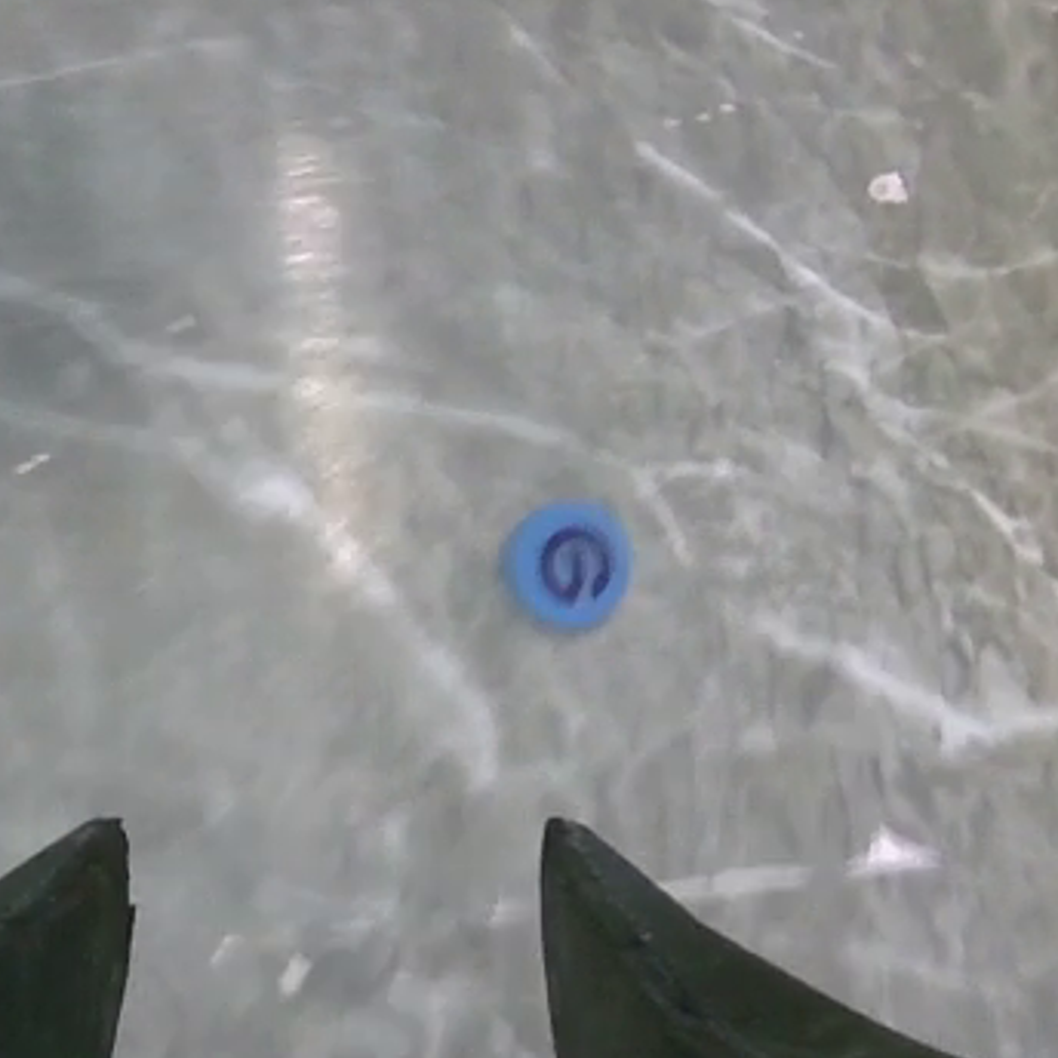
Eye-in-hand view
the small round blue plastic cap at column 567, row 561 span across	1.3 in
